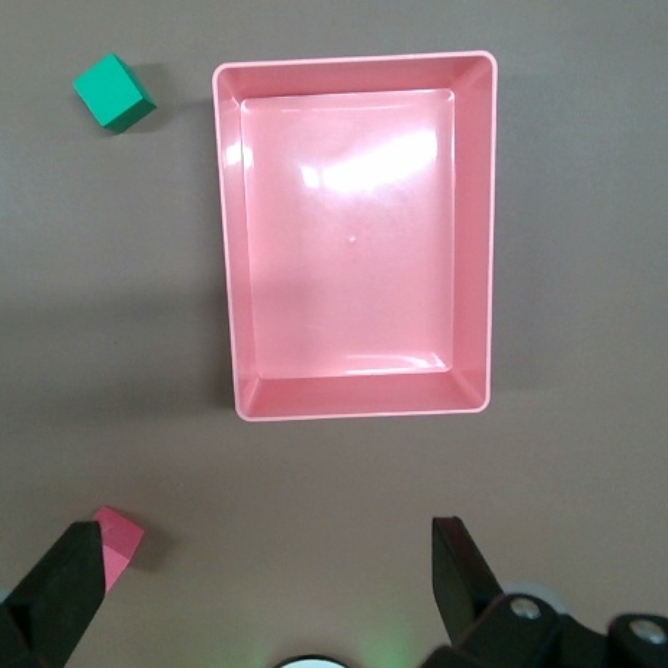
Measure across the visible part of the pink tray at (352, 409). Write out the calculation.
Real span ≈ 32.2 cm
Edges: (354, 60), (368, 416)
Span in the image = √((368 − 354)² + (416 − 60)²) = 356 px
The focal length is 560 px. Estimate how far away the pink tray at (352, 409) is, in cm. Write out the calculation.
Distance = focal length × real span ÷ span in the image = 560 × 32.2 ÷ 356 = 50.7 cm
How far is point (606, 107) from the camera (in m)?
0.56
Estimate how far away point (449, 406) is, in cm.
53.6
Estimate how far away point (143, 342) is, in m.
0.62
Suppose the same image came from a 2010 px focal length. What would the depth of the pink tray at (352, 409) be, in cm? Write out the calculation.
Distance = focal length × real span ÷ span in the image = 2010 × 32.2 ÷ 356 = 181.8 cm
